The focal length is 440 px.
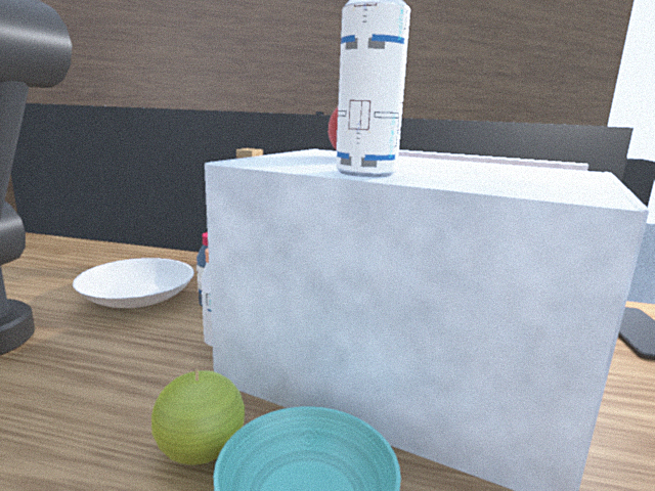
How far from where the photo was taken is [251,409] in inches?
17.21

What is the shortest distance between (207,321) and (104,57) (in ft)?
8.305

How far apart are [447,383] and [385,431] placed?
0.266 feet

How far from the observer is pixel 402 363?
1.217 feet

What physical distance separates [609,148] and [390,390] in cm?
90.7

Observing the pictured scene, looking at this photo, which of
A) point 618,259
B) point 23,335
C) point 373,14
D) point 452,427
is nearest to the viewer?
point 618,259

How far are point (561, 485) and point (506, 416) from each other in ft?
0.208

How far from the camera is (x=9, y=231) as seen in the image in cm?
51.5

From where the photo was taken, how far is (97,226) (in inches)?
53.93

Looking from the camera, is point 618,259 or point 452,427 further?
point 452,427

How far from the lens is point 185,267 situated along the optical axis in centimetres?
72.4

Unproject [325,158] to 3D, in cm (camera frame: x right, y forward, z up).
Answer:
(-0.2, 50.6, 10.0)

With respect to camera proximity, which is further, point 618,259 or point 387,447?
point 387,447

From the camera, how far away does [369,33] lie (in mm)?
334

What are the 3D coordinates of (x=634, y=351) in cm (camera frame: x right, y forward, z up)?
(39.4, 57.2, -13.6)

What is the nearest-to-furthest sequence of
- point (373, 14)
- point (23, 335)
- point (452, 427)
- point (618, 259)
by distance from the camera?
point (618, 259) < point (373, 14) < point (452, 427) < point (23, 335)

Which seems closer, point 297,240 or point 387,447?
point 387,447

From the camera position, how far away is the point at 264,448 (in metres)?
0.367

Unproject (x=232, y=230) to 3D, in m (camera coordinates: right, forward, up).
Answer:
(-0.089, 0.417, 0.014)

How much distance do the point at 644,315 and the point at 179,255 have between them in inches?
31.52

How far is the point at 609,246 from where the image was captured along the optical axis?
0.283m

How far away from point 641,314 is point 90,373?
2.472 ft

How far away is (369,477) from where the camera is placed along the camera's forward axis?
34.5 cm
